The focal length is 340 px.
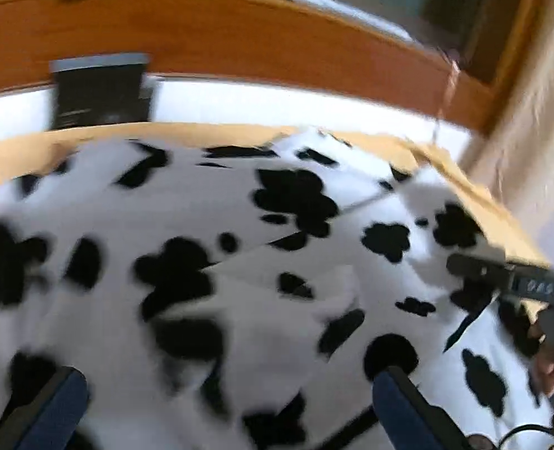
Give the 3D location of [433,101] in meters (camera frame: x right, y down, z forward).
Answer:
(0.298, -0.237, 0.568)

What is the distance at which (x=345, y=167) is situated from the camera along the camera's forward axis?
1.191 ft

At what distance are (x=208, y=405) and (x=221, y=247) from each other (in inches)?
4.29

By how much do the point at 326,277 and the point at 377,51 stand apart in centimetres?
38.3

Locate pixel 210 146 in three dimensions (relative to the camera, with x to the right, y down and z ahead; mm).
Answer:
(-66, -82, 345)

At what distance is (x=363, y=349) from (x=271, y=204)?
0.446ft

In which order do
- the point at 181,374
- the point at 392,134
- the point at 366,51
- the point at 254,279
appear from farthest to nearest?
the point at 392,134 > the point at 366,51 > the point at 254,279 > the point at 181,374

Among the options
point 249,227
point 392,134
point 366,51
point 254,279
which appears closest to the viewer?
point 254,279

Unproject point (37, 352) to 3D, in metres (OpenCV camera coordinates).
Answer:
(-0.119, 0.061, 0.132)

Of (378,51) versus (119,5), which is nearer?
(119,5)

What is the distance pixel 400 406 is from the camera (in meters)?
0.086

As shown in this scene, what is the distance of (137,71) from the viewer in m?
0.301

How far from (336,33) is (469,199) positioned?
0.313 metres

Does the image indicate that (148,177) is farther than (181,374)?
Yes

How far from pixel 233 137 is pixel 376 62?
258 millimetres

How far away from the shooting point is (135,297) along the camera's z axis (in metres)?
0.177

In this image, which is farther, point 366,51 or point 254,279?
point 366,51

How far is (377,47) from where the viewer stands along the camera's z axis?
434mm

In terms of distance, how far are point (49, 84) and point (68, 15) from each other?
0.077 metres

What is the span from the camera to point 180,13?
0.973ft

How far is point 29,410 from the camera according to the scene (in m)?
0.062

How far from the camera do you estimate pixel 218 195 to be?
263mm

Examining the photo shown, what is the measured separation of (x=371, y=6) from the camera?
47.9cm
